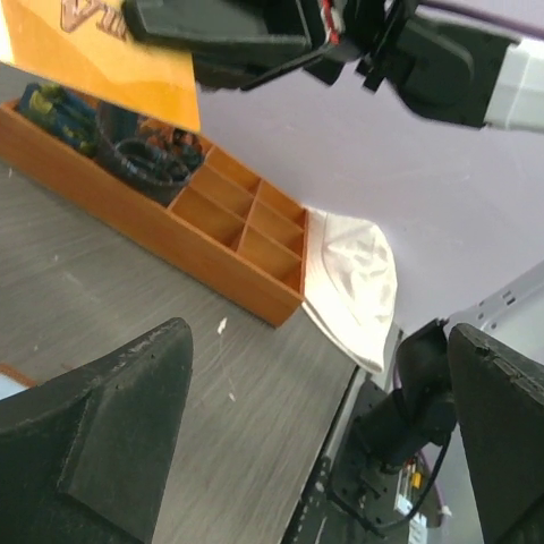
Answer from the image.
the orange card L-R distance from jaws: left by 7.0 cm
